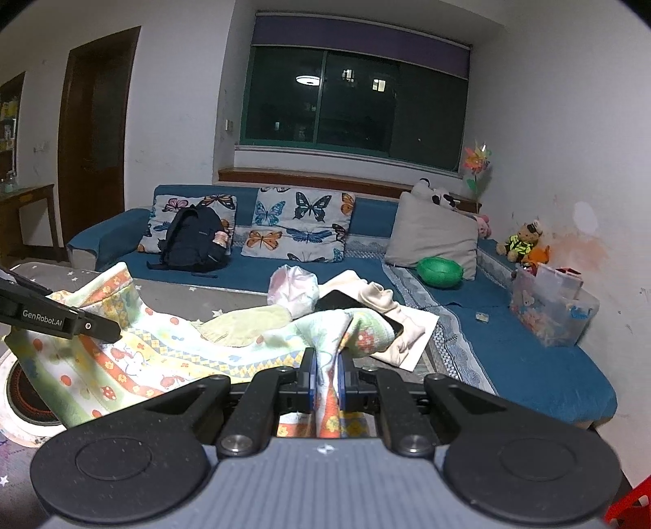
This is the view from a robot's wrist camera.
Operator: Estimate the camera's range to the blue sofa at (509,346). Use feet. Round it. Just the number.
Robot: 3
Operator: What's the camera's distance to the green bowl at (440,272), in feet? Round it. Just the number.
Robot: 5
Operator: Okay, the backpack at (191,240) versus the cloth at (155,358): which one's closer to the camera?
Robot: cloth
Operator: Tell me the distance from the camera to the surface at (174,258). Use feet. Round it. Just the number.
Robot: 5
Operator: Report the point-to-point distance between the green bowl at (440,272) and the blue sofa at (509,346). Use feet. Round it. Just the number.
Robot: 2
